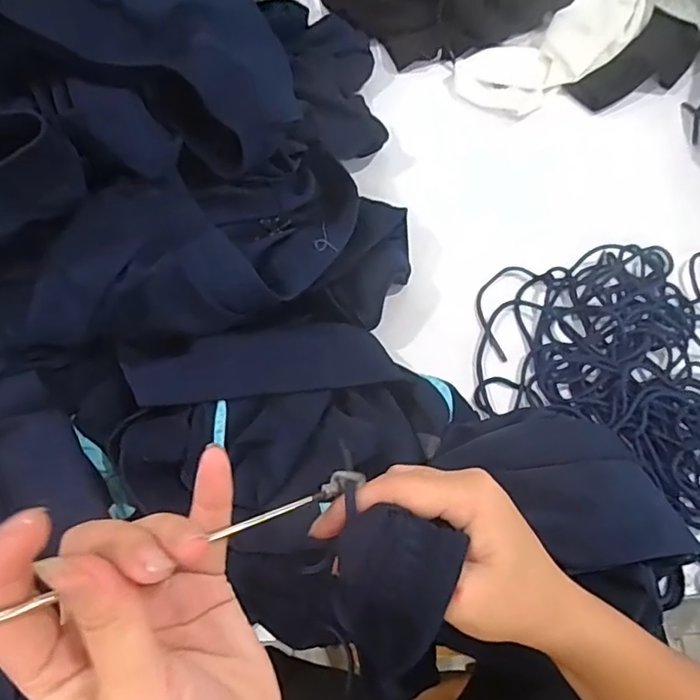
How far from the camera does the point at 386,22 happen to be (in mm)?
758

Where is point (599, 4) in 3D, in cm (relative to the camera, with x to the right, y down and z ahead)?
(28.3, -38.7, 69.1)

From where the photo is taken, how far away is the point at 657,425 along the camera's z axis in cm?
51.3

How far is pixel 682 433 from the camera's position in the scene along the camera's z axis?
50.9 cm

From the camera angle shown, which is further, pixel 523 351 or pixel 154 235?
pixel 523 351

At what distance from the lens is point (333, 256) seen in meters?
0.527

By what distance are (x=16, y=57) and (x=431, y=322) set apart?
0.400 meters

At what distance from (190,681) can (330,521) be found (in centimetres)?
9.3

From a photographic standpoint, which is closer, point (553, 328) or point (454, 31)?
point (553, 328)

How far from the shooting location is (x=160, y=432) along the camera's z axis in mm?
468

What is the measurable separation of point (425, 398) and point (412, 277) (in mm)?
161

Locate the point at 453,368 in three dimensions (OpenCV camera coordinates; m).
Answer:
(0.103, 0.021, 0.567)

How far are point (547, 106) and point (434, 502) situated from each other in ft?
1.980

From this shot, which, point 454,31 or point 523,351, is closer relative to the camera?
point 523,351

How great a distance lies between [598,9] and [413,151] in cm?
26.2

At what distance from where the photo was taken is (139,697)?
0.559ft

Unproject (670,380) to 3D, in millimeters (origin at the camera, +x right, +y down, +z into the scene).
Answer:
(307, 32, 544)

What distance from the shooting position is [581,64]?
0.699 meters

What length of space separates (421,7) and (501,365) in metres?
0.466

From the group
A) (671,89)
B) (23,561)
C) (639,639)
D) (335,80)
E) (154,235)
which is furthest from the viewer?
(671,89)

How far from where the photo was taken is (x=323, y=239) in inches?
20.97

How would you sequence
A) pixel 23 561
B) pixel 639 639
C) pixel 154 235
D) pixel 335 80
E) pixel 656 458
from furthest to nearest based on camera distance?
pixel 335 80 > pixel 656 458 > pixel 154 235 > pixel 639 639 > pixel 23 561

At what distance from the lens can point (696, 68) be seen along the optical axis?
2.412 feet
